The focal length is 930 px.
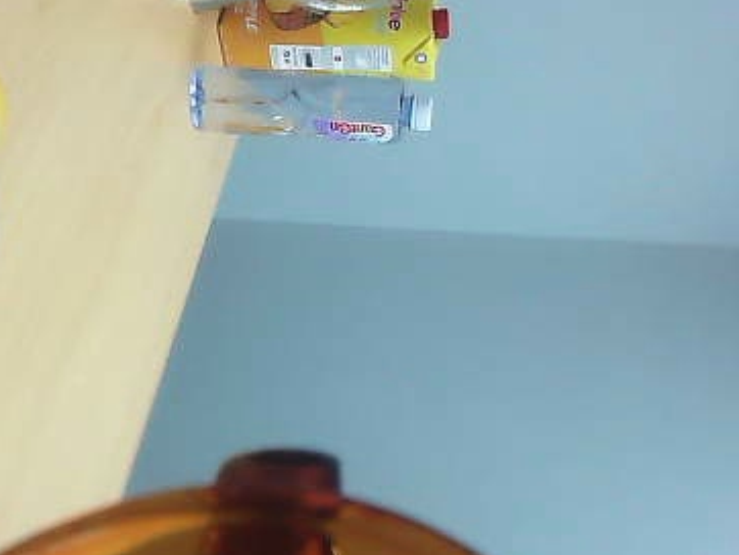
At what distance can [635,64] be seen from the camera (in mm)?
2287

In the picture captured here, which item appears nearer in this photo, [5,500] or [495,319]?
[5,500]

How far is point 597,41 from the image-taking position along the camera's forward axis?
2257 millimetres

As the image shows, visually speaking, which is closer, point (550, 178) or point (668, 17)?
point (668, 17)

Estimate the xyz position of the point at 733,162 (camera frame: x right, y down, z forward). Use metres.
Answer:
(0.948, -0.297, 2.466)

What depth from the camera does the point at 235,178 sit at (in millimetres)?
2665

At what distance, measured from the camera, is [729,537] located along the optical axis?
6.713ft

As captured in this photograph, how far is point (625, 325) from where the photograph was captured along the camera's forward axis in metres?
2.501

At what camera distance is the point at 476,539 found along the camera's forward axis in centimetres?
203.7

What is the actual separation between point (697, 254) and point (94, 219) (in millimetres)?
2288

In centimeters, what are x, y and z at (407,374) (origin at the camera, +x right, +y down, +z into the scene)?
(9.7, 24.9, 237.0)

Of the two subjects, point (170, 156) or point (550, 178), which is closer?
point (170, 156)

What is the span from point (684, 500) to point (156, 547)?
2.229 metres

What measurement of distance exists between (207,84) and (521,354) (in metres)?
1.644

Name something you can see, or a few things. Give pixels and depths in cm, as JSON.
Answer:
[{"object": "bottle", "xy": [297, 101], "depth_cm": 92.4}, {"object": "carton", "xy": [327, 33], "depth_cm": 100.6}]

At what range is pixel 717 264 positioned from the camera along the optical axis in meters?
2.654

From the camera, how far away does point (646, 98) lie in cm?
235.5

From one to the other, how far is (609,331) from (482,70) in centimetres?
76.0
